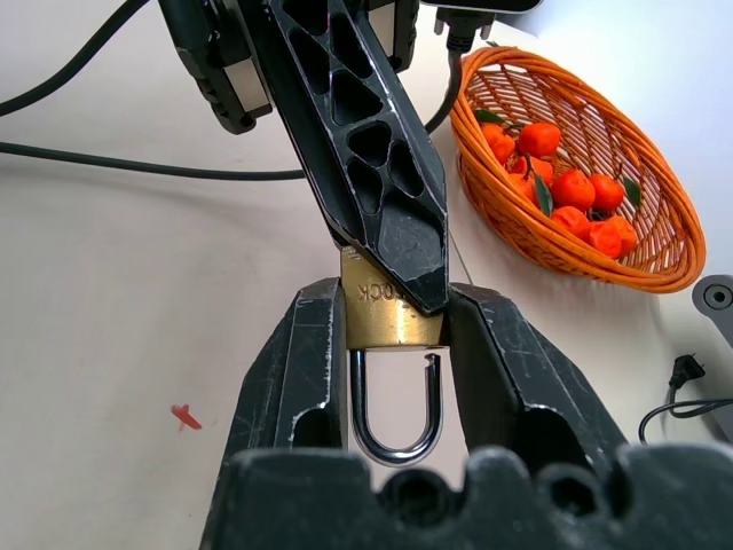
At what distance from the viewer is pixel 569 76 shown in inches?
18.78

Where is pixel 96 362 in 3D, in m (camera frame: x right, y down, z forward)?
(-0.120, 0.040, 0.203)

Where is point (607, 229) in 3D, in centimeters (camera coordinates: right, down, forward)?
(20.8, -3.8, 38.9)

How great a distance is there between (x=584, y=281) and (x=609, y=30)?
464 mm

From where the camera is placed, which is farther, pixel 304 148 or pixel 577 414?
pixel 304 148

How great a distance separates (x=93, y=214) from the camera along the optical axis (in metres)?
0.238

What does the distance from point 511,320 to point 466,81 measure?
35.2 centimetres

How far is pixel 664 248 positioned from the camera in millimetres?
424

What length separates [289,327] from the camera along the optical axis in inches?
3.21

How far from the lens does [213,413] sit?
0.215 metres

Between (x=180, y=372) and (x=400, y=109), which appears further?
(x=180, y=372)

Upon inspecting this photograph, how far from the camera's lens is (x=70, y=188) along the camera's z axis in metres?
0.239

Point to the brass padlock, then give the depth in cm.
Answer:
(391, 321), 9.7 cm

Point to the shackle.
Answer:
[395,441]

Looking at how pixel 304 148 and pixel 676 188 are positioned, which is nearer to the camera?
pixel 304 148

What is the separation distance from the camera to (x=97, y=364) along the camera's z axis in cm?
20.3

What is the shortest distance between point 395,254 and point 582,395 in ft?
0.142

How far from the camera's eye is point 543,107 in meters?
0.490

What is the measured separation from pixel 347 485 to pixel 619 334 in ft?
1.365
